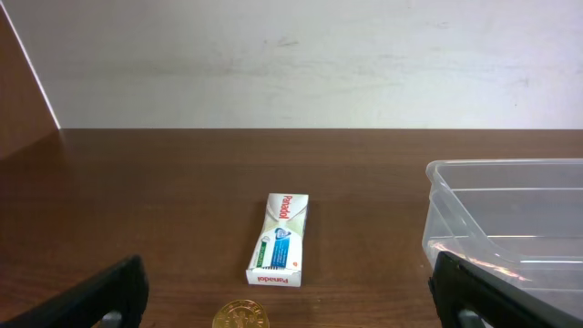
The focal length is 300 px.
Q1. Estimate the distance from the camera to point (19, 268). Use cm.
A1. 31.4

Q2. Tell which is farther away: point (95, 153) or point (439, 259).
A2. point (95, 153)

Q3. Are the camera and the wall at (291, 63) separated by more than 30 centimetres?
A3. yep

